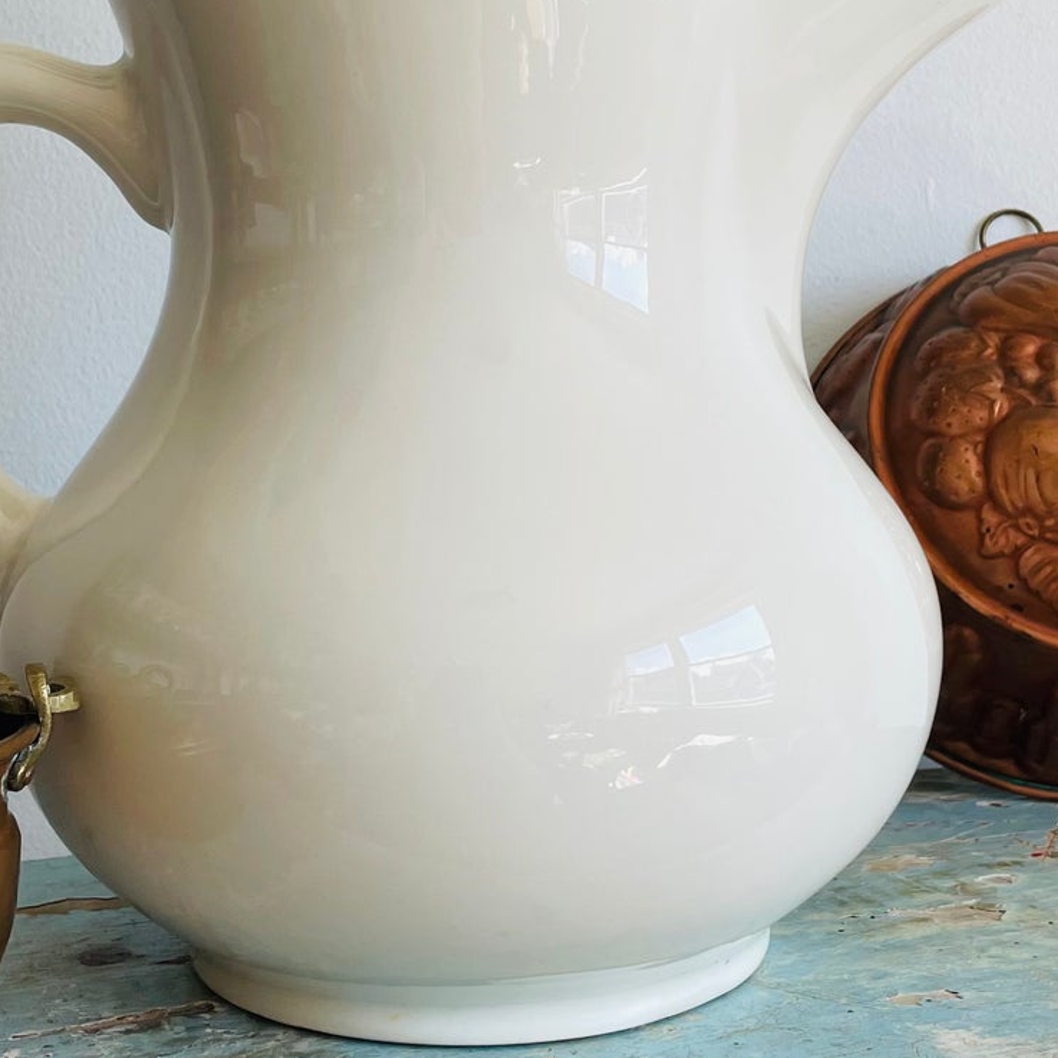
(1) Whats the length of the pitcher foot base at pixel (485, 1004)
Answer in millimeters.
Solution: 112mm.
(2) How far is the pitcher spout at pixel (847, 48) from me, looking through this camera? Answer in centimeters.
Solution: 59.9cm.
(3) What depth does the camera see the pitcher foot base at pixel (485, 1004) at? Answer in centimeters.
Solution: 56.2cm.
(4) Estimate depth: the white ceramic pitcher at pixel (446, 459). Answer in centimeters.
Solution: 54.9cm.
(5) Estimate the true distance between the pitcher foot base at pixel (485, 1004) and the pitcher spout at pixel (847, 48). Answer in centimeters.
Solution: 21.5cm.
